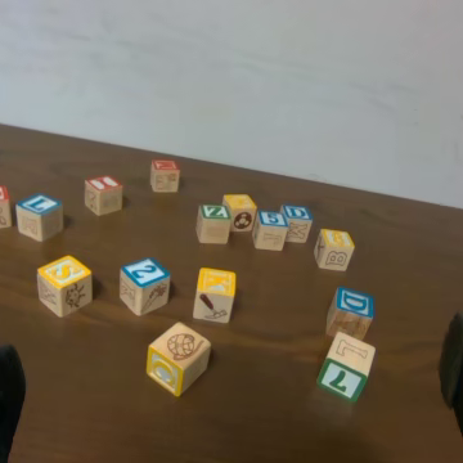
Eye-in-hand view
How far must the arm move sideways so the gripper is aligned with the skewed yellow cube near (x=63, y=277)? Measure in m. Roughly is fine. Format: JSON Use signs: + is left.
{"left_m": 0.13}
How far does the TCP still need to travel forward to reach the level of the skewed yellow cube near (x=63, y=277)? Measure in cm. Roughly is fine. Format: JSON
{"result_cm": 20}
